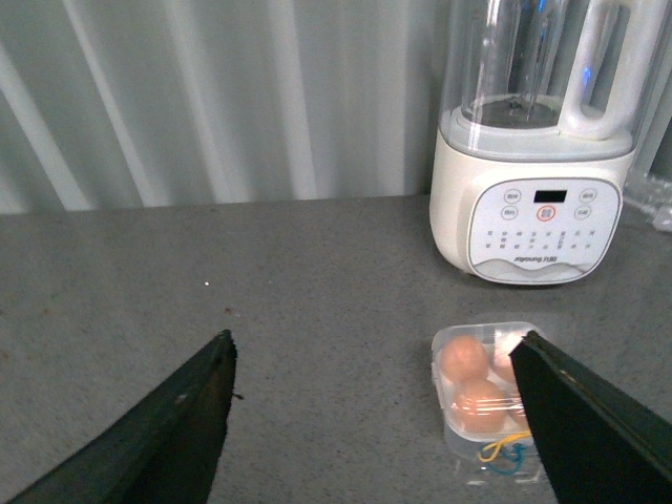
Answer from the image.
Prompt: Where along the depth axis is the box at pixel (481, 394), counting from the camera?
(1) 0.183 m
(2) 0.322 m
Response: 2

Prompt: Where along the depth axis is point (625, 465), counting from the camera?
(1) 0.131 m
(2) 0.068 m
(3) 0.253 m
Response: 2

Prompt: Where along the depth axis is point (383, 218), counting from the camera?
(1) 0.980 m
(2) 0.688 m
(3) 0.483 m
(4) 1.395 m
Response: 2

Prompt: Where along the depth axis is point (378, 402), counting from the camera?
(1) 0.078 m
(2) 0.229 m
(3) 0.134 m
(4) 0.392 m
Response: 4

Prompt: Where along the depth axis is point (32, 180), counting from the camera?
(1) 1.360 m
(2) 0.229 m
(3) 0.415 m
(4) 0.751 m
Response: 4

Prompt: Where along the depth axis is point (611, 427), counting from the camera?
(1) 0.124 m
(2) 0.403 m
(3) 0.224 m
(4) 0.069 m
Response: 4

